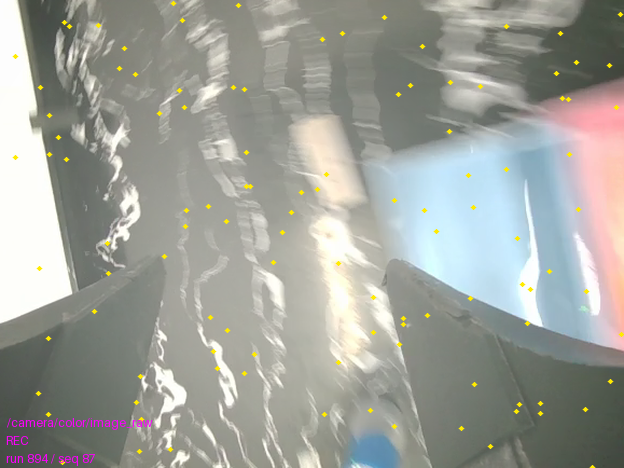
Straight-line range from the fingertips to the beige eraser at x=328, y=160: 12 cm.
